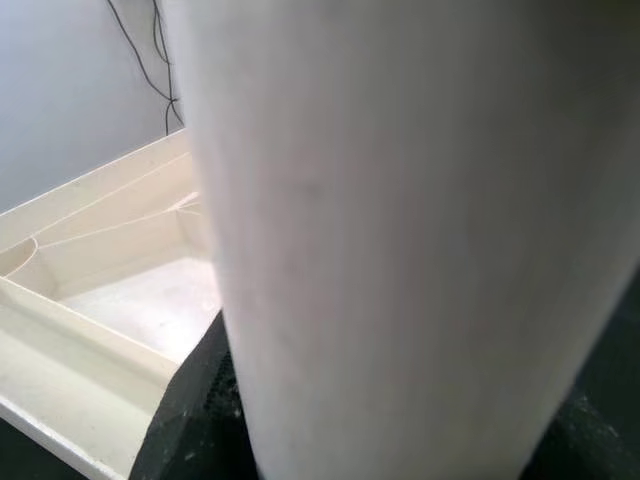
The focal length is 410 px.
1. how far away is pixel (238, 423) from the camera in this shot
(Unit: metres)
0.062 m from the camera.
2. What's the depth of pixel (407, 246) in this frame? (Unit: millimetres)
Estimated at 48 mm.
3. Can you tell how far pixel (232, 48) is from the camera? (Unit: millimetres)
About 46 mm from the camera.
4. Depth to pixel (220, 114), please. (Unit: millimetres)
It's about 51 mm away.
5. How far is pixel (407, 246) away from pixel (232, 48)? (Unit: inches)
They're about 1.2 in apart.
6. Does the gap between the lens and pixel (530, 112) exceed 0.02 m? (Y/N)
Y
